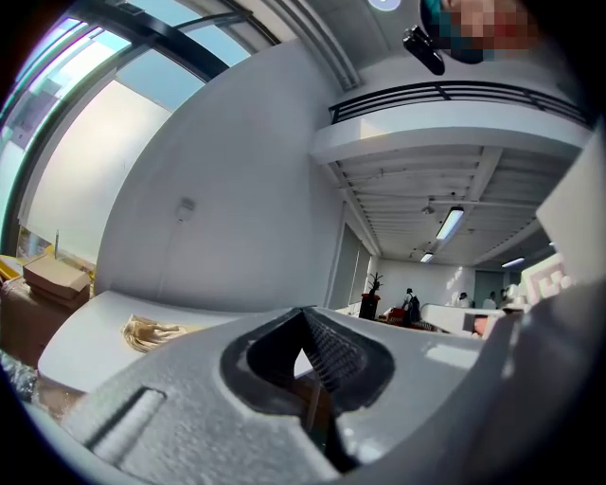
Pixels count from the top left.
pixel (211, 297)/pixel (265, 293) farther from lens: pixel (265, 293)
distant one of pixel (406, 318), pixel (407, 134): pixel (406, 318)
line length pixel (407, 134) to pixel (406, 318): 5662 millimeters
